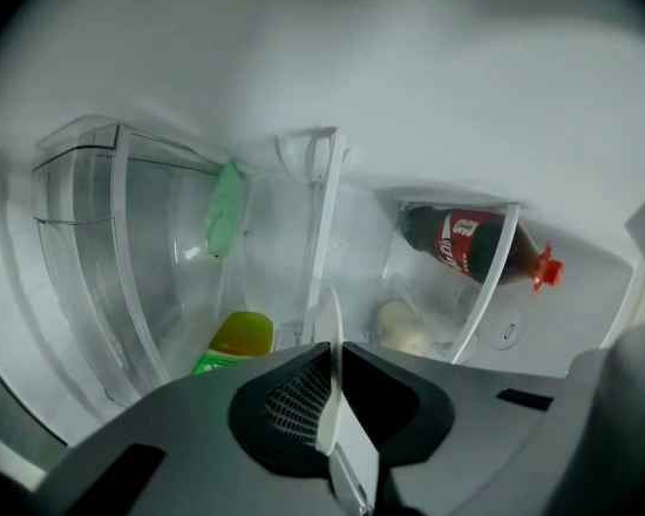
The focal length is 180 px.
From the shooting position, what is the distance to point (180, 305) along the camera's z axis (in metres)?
0.38

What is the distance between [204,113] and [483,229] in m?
0.30

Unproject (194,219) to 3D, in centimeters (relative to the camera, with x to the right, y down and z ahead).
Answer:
(-27.7, -8.0, 33.5)

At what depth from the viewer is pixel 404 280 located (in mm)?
443

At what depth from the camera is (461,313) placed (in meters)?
0.35

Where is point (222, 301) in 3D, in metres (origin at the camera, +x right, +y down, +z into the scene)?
(-0.239, 0.105, 0.391)

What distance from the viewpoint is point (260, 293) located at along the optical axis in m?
0.43

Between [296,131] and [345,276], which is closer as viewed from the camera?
[296,131]

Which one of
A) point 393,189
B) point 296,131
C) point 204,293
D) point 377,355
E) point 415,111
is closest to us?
point 415,111

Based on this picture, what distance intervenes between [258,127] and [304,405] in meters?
0.18

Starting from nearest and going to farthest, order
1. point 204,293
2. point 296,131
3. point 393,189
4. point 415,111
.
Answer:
point 415,111 < point 296,131 < point 393,189 < point 204,293

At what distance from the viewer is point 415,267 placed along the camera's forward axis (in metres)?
0.43

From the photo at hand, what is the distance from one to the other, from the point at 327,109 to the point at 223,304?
439 mm

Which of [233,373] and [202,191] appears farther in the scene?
[202,191]

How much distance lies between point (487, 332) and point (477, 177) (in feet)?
1.21

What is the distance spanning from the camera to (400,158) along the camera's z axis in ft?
0.43

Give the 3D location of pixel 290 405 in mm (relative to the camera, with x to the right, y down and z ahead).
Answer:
(-16, 68, 68)

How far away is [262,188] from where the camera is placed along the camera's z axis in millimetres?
353

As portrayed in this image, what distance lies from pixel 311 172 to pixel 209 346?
33.4cm

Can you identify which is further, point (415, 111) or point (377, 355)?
point (377, 355)

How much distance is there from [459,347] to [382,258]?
278 millimetres

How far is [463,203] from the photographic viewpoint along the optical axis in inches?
7.67

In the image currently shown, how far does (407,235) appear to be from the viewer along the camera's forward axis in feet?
1.21
